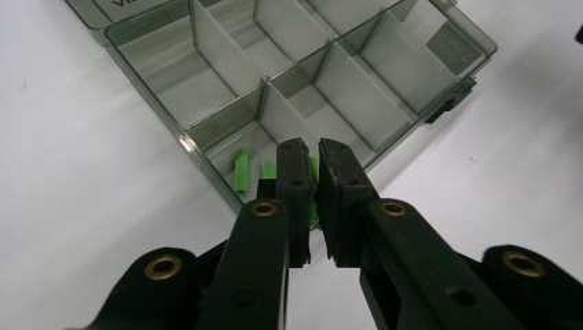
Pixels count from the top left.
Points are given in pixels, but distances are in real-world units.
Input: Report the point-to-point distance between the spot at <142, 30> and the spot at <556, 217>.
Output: ~292 mm
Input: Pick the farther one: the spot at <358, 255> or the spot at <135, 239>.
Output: The spot at <135, 239>
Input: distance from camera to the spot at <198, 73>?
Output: ~187 mm
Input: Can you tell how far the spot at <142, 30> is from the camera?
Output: ~155 mm
